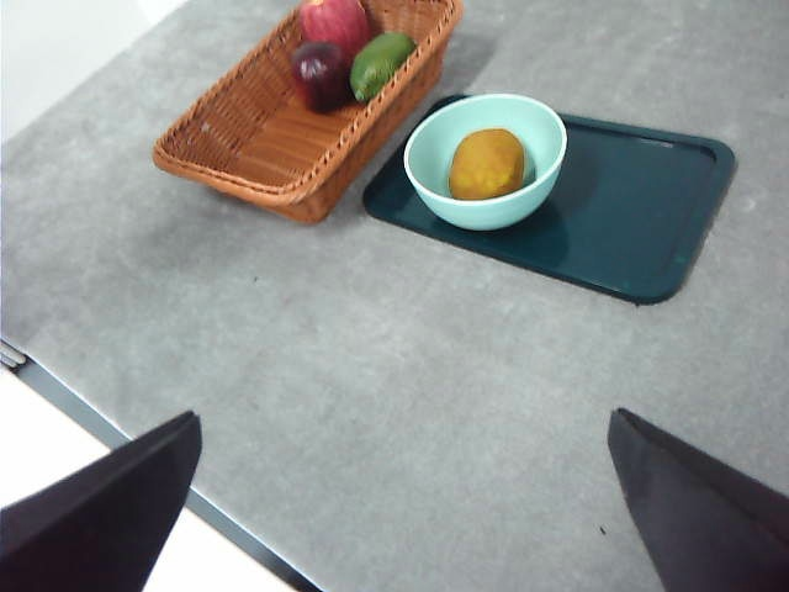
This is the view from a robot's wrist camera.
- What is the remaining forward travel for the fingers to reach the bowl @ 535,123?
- 13.6 inches
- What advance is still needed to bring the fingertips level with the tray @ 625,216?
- 12.0 inches
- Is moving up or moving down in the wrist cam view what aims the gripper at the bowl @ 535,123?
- up
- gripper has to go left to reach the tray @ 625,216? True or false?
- false
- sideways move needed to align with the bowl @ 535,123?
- 4.0 inches to the right
